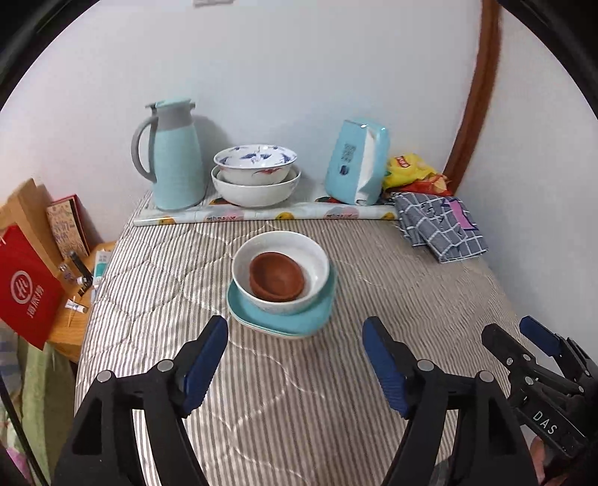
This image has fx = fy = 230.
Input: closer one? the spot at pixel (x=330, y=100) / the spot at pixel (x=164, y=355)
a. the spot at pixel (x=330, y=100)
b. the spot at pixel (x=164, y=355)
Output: b. the spot at pixel (x=164, y=355)
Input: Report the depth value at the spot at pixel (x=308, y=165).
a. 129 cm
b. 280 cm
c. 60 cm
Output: c. 60 cm
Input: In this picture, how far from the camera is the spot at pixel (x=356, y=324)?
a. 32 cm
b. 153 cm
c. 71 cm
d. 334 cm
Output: a. 32 cm
